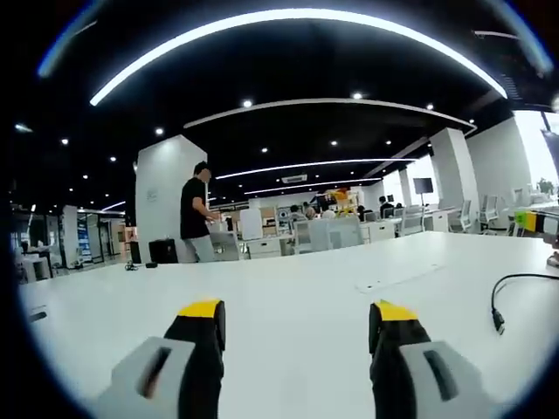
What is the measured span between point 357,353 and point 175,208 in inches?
108.95

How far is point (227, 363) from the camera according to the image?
185 millimetres

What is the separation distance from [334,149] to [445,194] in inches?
124.33

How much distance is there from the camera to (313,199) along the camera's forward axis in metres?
5.415

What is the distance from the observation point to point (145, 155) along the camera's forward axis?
220.1 cm

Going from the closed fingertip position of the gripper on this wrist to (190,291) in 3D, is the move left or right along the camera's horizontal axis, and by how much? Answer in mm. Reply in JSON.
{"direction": "left", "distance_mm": 329}

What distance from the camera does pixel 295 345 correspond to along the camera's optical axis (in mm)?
231

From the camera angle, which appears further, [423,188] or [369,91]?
[423,188]

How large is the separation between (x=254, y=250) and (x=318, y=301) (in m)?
1.980

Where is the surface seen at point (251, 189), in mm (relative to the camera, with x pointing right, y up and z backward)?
(-1203, 733, -5223)

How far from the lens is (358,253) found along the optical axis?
79.0 cm

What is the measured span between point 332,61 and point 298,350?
278.5 centimetres

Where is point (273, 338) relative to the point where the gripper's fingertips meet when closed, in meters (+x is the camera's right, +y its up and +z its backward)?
(-0.030, -0.153, -0.130)

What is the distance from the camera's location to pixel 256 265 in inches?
32.44

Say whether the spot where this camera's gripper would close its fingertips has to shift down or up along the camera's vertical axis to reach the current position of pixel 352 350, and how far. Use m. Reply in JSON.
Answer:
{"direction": "down", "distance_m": 0.137}

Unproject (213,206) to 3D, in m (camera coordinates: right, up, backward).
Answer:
(-2.367, 0.257, -5.097)

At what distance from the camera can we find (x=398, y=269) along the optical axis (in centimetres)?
47.6

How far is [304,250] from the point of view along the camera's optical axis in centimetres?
215.5

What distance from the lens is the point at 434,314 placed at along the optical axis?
0.208 meters

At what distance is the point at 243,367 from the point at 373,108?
3.844 meters

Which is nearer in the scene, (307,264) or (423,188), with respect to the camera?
(307,264)

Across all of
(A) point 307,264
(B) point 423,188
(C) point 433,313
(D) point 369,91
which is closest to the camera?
(C) point 433,313

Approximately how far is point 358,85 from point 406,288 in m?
2.994

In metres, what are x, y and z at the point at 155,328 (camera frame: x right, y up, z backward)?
(-0.288, -0.236, -0.244)

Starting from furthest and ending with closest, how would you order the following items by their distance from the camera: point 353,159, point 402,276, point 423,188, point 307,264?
point 353,159 > point 423,188 > point 307,264 > point 402,276

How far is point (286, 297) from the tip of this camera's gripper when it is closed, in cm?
34.4

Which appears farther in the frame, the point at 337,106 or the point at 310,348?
the point at 337,106
